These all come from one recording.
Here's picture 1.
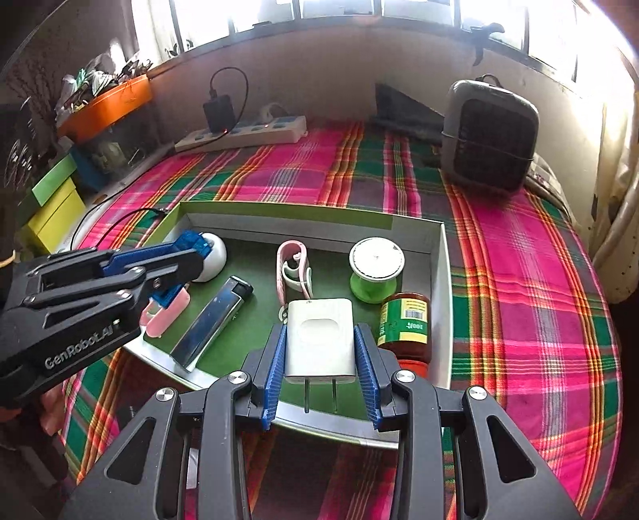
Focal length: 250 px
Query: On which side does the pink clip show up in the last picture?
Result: left
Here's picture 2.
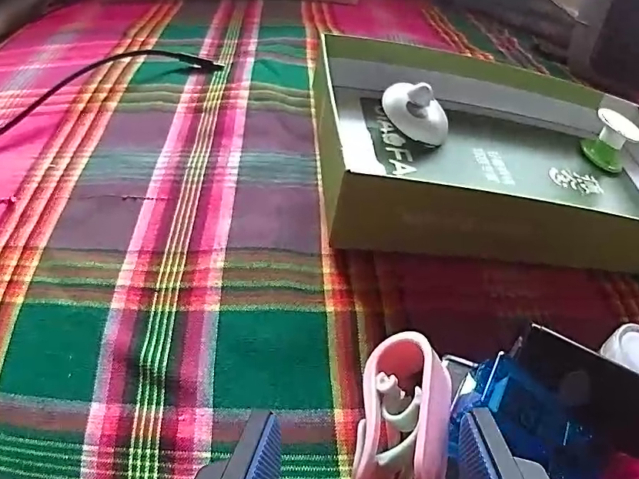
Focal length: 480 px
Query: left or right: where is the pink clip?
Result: right
